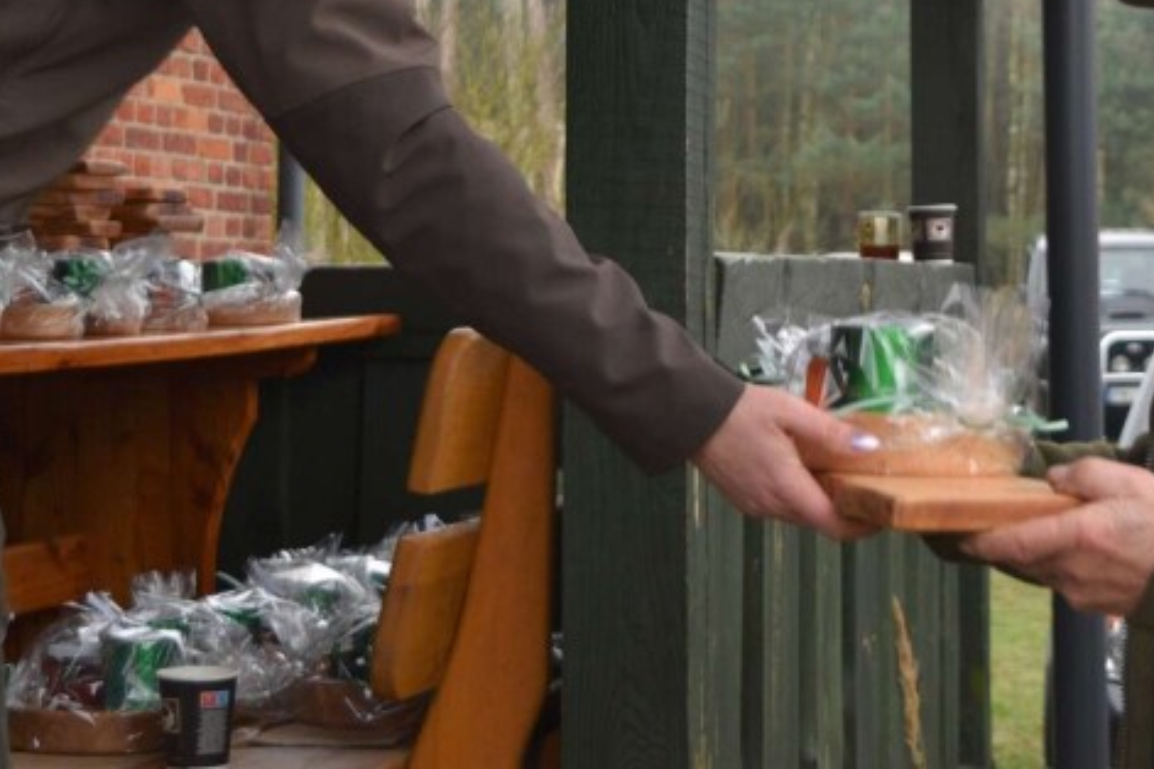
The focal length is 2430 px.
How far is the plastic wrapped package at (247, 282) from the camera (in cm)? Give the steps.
Endpoints: (200, 272), (306, 271)
True size ~ 19.6 cm
Size in pixels = sqrt((306 - 200)**2 + (272 - 271)**2) = 106 px
Distance from the camera = focal length * true size / size in pixels = 2430 * 19.6 / 106 = 449.3 cm
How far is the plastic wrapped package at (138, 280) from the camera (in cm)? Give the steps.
Endpoints: (86, 308), (204, 308)
True size ~ 20.7 cm
Size in pixels = 204 - 86 = 118 px
Distance from the camera = focal length * true size / size in pixels = 2430 * 20.7 / 118 = 426.3 cm
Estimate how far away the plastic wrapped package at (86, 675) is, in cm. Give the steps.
Endpoints: (18, 658), (185, 656)
True size ~ 23.7 cm
Size in pixels = sqrt((185 - 18)**2 + (658 - 656)**2) = 167 px
Distance from the camera = focal length * true size / size in pixels = 2430 * 23.7 / 167 = 344.9 cm
